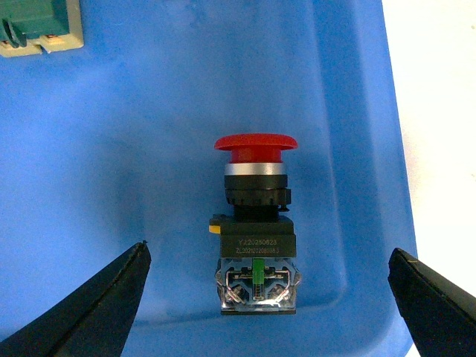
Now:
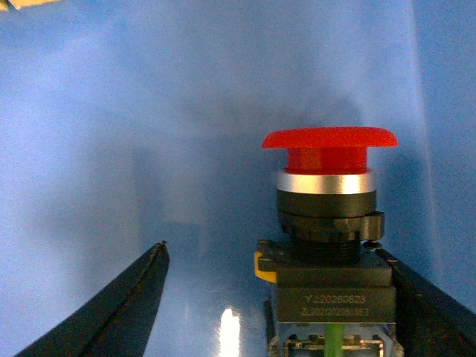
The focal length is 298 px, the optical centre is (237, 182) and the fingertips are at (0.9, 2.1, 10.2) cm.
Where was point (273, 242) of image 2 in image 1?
[224, 215]
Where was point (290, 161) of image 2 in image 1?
[232, 156]
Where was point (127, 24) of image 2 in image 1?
[126, 64]
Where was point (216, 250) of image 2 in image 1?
[184, 222]
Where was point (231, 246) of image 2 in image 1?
[194, 220]
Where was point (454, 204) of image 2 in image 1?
[347, 197]
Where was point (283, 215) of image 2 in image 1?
[227, 191]
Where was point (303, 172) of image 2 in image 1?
[240, 162]
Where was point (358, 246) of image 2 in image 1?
[276, 211]
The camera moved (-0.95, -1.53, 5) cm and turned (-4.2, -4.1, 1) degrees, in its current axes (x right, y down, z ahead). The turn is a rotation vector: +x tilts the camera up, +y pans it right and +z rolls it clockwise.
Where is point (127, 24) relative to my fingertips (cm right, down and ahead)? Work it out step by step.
Same point in image 1: (126, 64)
Lens distortion: small
Corrected for the turn = (126, 64) rotated by (4.2, 4.1, -1) degrees = (144, 43)
Shift in y = 43 - 24 = 19 px
Pixels from centre = 43 - 182 = -139 px
Depth = (focal length · move down - pixels from centre · move ahead) / shift = (298 · (-1.53) - (-139) · 5) / 19 = (-455.94 - (-695)) / 19 = 239.06 / 19 = 12.6 cm
Right of the camera = (x - centre x) · depth / focal length = (127 - 237) · 12.6 / 298 = -4.7 cm
Down from the camera = (y - centre y) · depth / focal length = (24 - 182) · 12.6 / 298 = -6.7 cm
Offset = (right, down, depth) - fingertips = (-4.7, -6.7, 12.6) - (0.9, 2.1, 10.2) = (-5.6, -8.8, 2.4) cm
If I closed now, would that point be between the fingertips? no
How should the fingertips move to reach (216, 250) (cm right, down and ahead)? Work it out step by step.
Same point in image 1: (184, 222)
Lens distortion: small
Corrected for the turn = (184, 222) rotated by (4.2, 4.1, -1) degrees = (207, 200)
Shift in y = 200 - 250 = -50 px
Pixels from centre = 200 - 182 = 18 px
Depth = (focal length · move down - pixels from centre · move ahead) / shift = (298 · (-1.53) - 18 · 5) / (-50) = (-455.94 - 90) / (-50) = -545.94 / (-50) = 10.9 cm
Right of the camera = (x - centre x) · depth / focal length = (216 - 237) · 10.9 / 298 = -0.8 cm
Down from the camera = (y - centre y) · depth / focal length = (250 - 182) · 10.9 / 298 = 2.5 cm
Offset = (right, down, depth) - fingertips = (-0.8, 2.5, 10.9) - (0.9, 2.1, 10.2) = (-1.7, 0.4, 0.7) cm
If I closed now, would that point be between the fingertips? yes
